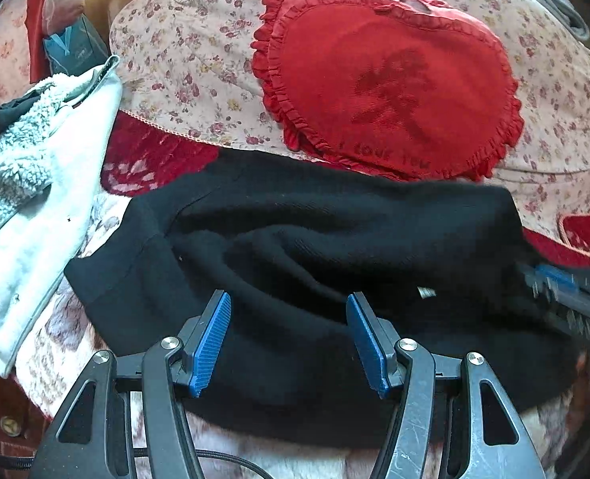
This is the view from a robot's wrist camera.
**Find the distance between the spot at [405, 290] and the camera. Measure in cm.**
14.3cm

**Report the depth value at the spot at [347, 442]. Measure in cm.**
10.3cm

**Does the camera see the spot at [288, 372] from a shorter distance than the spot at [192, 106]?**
yes

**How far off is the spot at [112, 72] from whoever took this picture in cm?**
27.7cm

